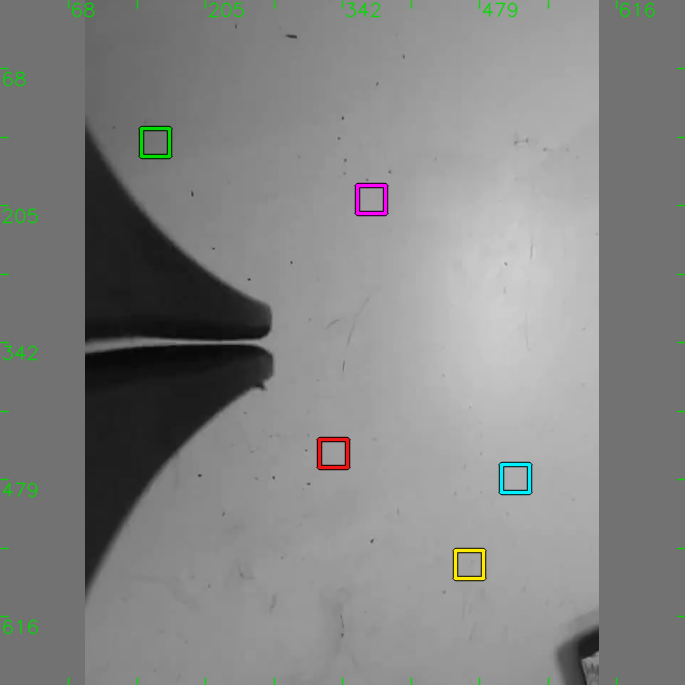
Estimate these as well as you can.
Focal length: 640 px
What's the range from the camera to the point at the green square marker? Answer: About 9.7 inches.
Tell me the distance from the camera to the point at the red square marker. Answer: About 10.5 inches.
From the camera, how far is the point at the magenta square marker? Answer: About 10.4 inches.
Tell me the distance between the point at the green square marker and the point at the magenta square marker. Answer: About 3.4 inches.
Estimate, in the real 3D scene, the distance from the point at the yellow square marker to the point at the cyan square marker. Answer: About 1.7 inches.
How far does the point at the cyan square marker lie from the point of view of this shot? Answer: About 11.1 inches.
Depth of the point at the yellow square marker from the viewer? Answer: About 11.0 inches.
